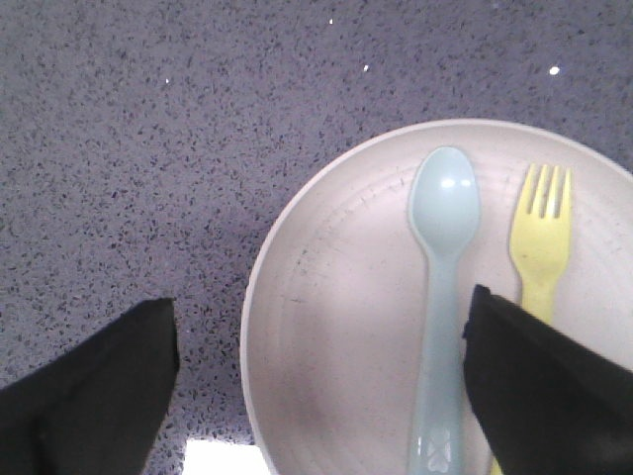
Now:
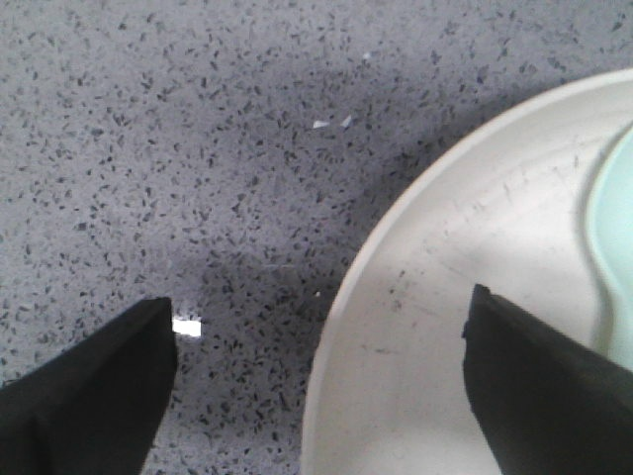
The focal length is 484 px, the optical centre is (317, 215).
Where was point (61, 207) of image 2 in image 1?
[105, 231]
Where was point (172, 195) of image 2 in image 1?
[170, 219]
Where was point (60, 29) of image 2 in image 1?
[108, 133]
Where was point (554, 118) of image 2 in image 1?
[377, 156]
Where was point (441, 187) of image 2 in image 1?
[318, 196]
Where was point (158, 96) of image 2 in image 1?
[163, 165]
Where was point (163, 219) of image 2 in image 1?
[165, 233]
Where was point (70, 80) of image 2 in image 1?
[112, 160]
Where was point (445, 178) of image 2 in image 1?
[318, 190]
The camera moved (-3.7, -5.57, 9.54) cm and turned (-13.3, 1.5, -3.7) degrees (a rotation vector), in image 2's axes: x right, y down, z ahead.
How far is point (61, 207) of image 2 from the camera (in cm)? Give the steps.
In image 1: (105, 231)
Lens distortion: small
Without the rotation = (105, 231) rotated by (13.3, -1.5, 3.7) degrees = (88, 102)
Disparity in y = 102 − 207 = -105 px
Pixels from centre = 102 − 215 = -113 px
Depth = (focal length × move down − pixels from centre × move ahead) / disparity = (484 × (-5.57) − (-113) × 9.54) / (-105) = (-2695.88 − (-1078.02)) / (-105) = -1617.86 / (-105) = 15.4 cm
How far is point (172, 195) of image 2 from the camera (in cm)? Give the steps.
In image 1: (170, 219)
Lens distortion: small
Without the rotation = (170, 219) rotated by (13.3, -1.5, 3.7) degrees = (155, 94)
Disparity in y = 94 − 195 = -101 px
Pixels from centre = 94 − 215 = -121 px
Depth = (focal length × move down − pixels from centre × move ahead) / disparity = (484 × (-5.57) − (-121) × 9.54) / (-101) = (-2695.88 − (-1154.34)) / (-101) = -1541.54 / (-101) = 15.3 cm
